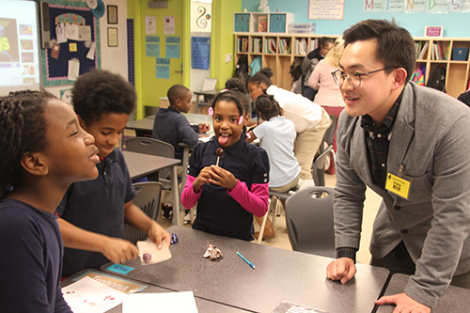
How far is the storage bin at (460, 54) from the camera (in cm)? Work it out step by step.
Opposite edges: (451, 54), (468, 54)
Real size across the view ≈ 25.0 cm
Size in the image = 468 − 451 = 17 px
Focal length ≈ 390 px
Distance = focal length × real size / size in the image = 390 × 25.0 / 17 = 573.5 cm
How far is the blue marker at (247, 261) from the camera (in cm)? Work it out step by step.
Opposite edges: (236, 252), (255, 268)
Real size across the view ≈ 9.5 cm
Size in the image = √((255 − 236)² + (268 − 252)²) = 25 px
Distance = focal length × real size / size in the image = 390 × 9.5 / 25 = 148.2 cm
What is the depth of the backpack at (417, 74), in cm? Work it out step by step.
Opposite edges: (420, 62), (419, 85)
Real size across the view ≈ 36.1 cm
Size in the image = √((420 − 419)² + (85 − 62)²) = 23 px
Distance = focal length × real size / size in the image = 390 × 36.1 / 23 = 612.1 cm
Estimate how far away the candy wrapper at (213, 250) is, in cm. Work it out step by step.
Opposite edges: (204, 251), (222, 257)
Real size across the view ≈ 7.4 cm
Size in the image = √((222 − 204)² + (257 − 251)²) = 19 px
Distance = focal length × real size / size in the image = 390 × 7.4 / 19 = 151.9 cm
